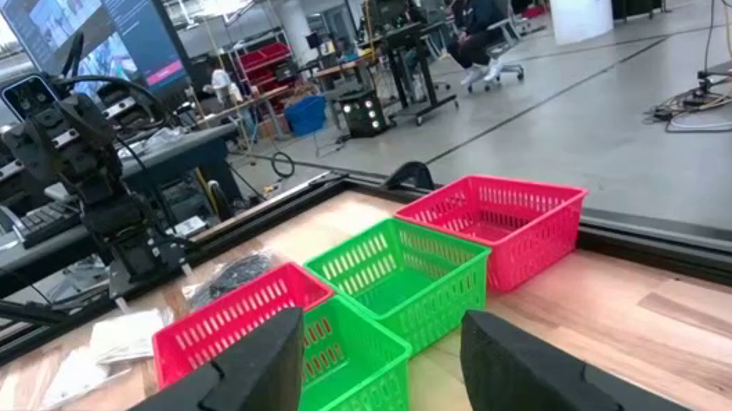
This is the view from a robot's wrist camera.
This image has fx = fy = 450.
Sliding the red basket at <512, 215> straight sideways out of the frame, which way is the longer trip, right or left?
Left.
Would a small pan to the left move the red basket at <512, 215> closer to the edge of the picture?
Yes.
